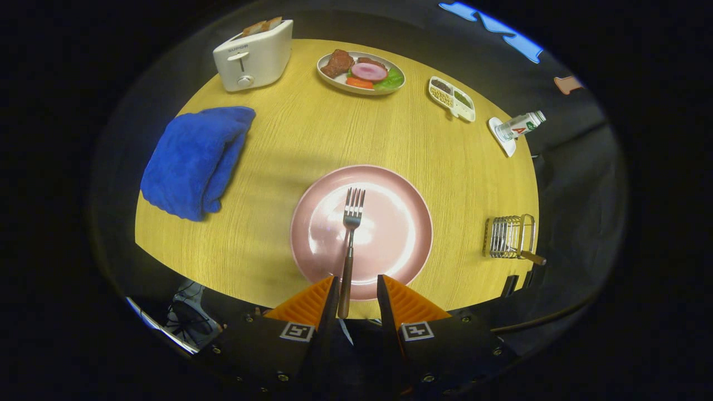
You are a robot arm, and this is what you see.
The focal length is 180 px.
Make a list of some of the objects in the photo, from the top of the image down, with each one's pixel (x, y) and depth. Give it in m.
1. pink ham slice: [366, 71]; 0.288 m
2. green lettuce: [394, 79]; 0.316 m
3. white tray: [459, 109]; 0.360 m
4. white tray: [509, 147]; 0.421 m
5. fork: [353, 206]; 0.256 m
6. metal wire rack: [504, 236]; 0.306 m
7. pink plate: [393, 238]; 0.267 m

